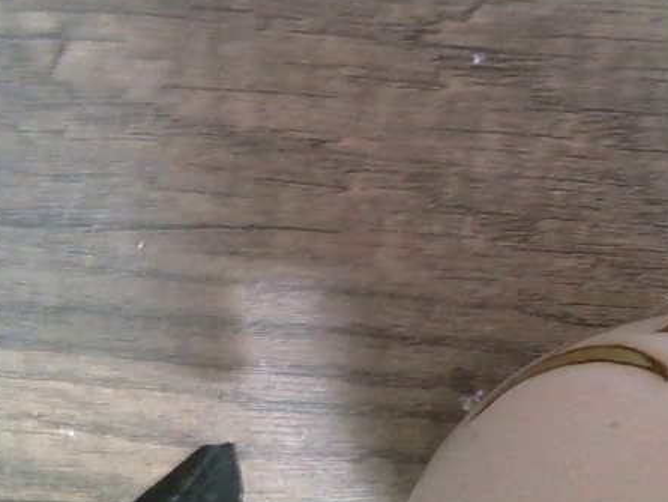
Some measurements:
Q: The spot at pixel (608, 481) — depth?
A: Approx. 6.0 centimeters.
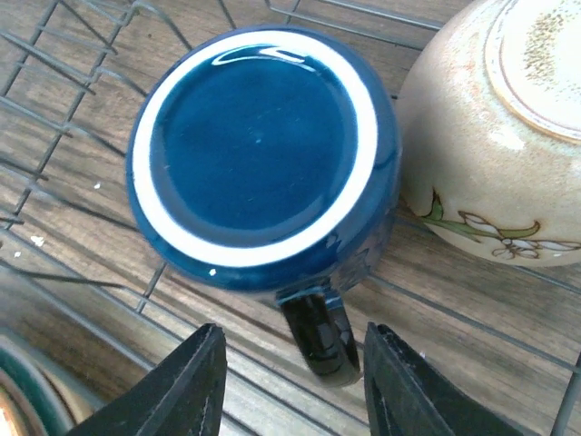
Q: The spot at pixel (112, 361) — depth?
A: Approx. 20.3 centimeters.
